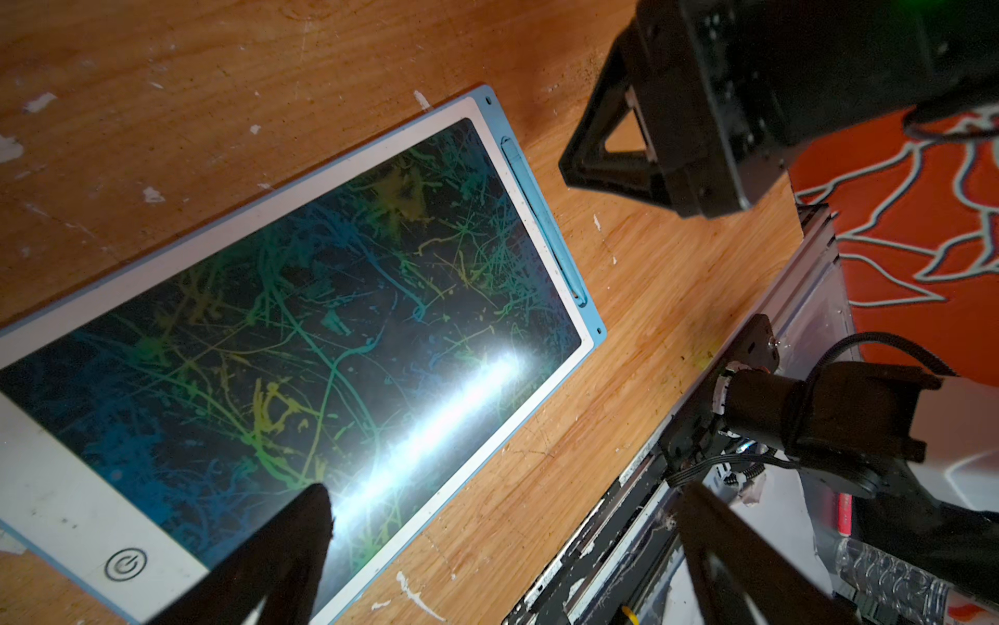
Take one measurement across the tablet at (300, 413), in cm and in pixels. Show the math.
Real size ≈ 19.3 cm
Opposite edges: (205, 227), (380, 570)
Size in pixels = √((380 − 205)² + (570 − 227)²) = 385 px
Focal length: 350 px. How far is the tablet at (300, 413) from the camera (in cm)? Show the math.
Distance from the camera = focal length × real size ÷ size in pixels = 350 × 19.3 ÷ 385 = 17.5 cm
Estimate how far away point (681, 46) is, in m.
0.110
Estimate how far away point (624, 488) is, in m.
0.306
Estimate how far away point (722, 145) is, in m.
0.114
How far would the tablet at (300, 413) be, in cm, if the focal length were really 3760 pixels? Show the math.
Distance from the camera = focal length × real size ÷ size in pixels = 3760 × 19.3 ÷ 385 = 188.5 cm
